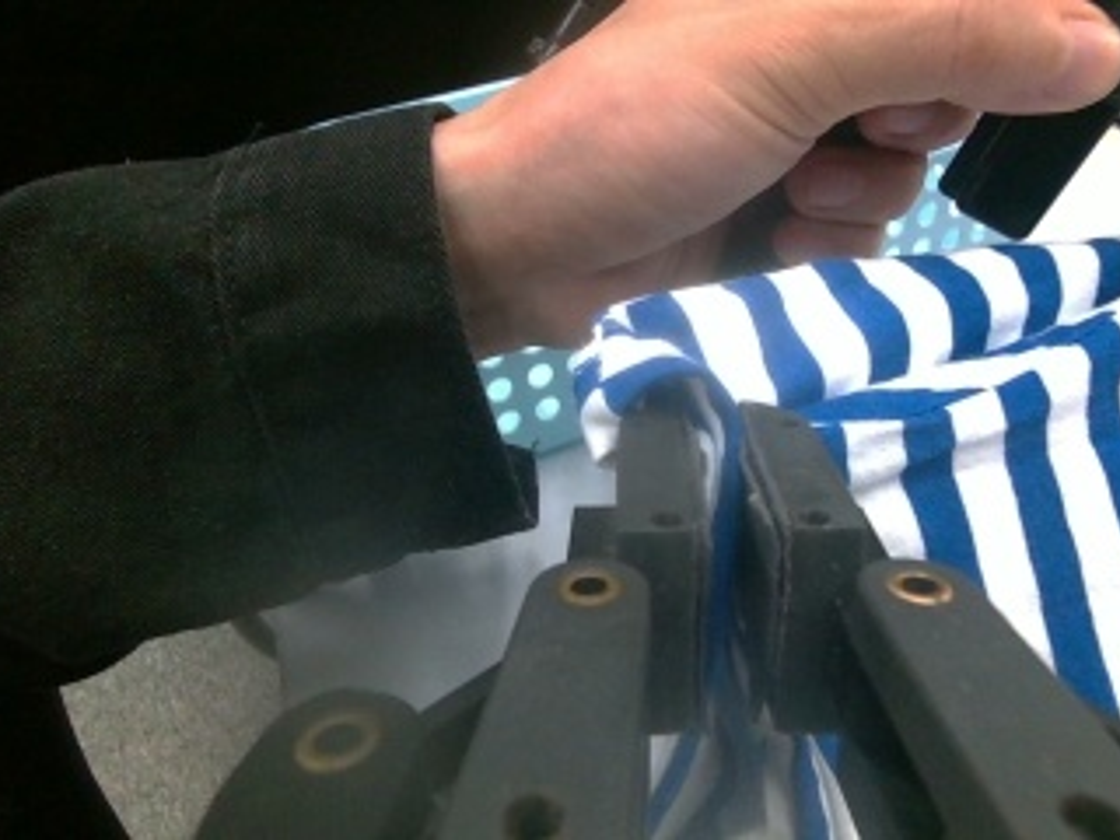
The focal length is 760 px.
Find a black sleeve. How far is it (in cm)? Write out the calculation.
Location: (194, 418)
Edge pixels: (99, 170), (219, 617)
Span in the image = √((219 - 99)² + (617 - 170)²) = 463 px
True span ≈ 10.1 cm
Distance = focal length · true span / span in the image = 760 · 10.1 / 463 = 16.6 cm
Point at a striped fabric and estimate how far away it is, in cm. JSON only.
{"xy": [1090, 407], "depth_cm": 16.9}
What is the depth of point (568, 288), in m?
0.174
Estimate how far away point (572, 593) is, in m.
0.069
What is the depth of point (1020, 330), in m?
0.170
